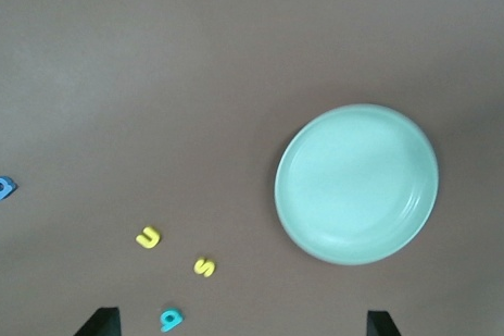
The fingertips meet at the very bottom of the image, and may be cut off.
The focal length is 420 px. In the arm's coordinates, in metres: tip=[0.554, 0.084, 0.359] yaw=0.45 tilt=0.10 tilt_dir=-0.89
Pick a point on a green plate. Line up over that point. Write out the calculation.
Green plate: at (356, 184)
Going straight down, the gripper lands at: (256, 154)
Offset right in the image ≈ 0.124 m
Offset up in the image ≈ -0.040 m
Image right, in the arm's axes = (cos(yaw), sin(yaw)) = (cos(0.45), sin(0.45)) = (0.900, 0.435)
Image up, in the arm's axes = (-sin(yaw), cos(yaw)) = (-0.435, 0.900)
Move = offset right · image right + offset up · image up = 0.124 · (0.900, 0.435) + (-0.040) · (-0.435, 0.900) = (0.129, 0.018) m
Target = tip + move = (0.554, 0.084) + (0.129, 0.018) = (0.683, 0.102) m
Length of the move = √(0.129² + 0.018²) = 0.130 m
Lined up before moving (within 0.02 m)? 0.130 ≥ 0.02, so no
